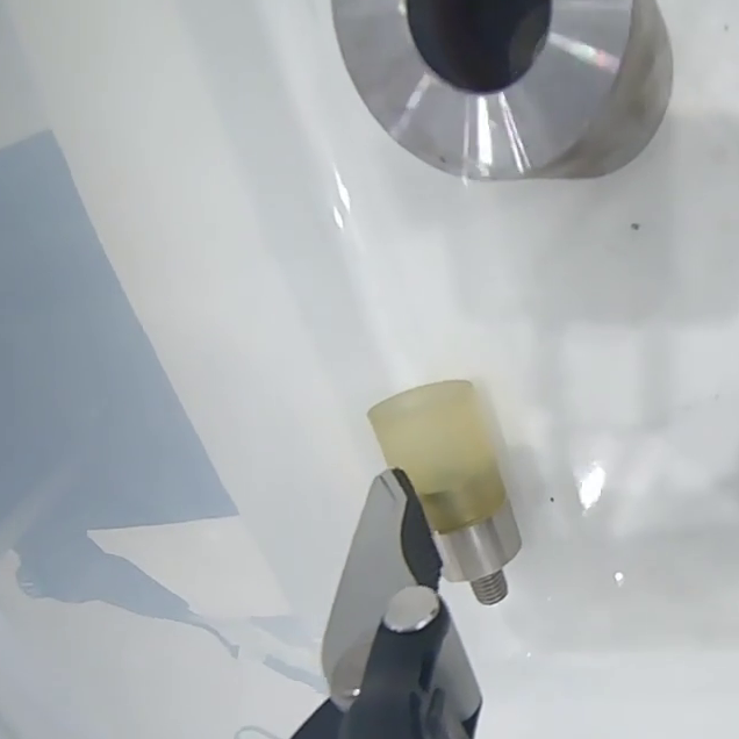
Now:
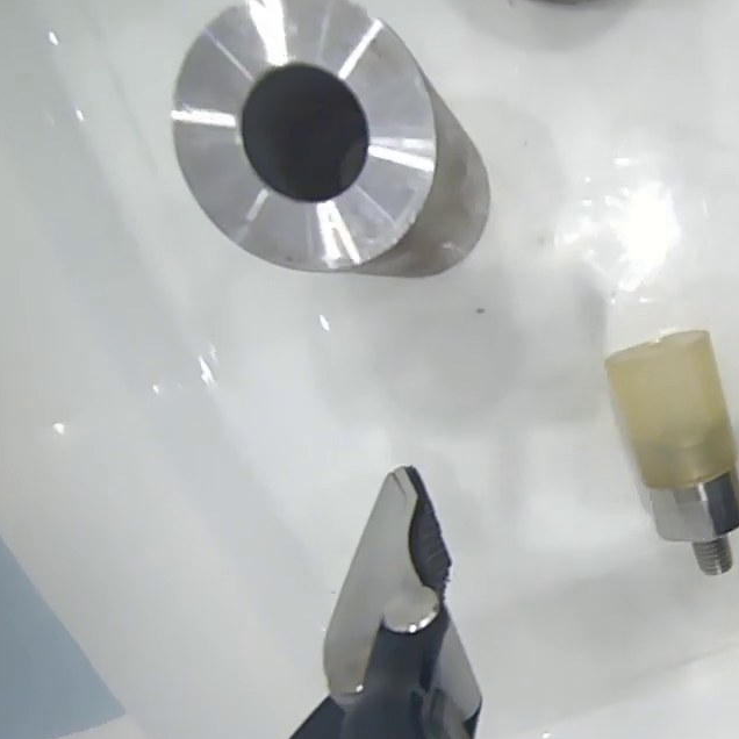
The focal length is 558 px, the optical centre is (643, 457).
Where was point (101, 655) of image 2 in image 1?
[227, 470]
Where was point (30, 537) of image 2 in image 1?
[170, 347]
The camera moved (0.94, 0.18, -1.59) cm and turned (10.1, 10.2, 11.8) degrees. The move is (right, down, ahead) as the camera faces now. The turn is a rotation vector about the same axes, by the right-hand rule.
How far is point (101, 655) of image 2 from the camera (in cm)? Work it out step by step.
Same point in image 1: (227, 470)
Lens distortion: too large to triangulate
Depth by eye ~ 15.0 cm
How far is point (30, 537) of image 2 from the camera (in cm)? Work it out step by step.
Same point in image 1: (170, 347)
Lens distortion: too large to triangulate
Depth by eye ~ 13.8 cm
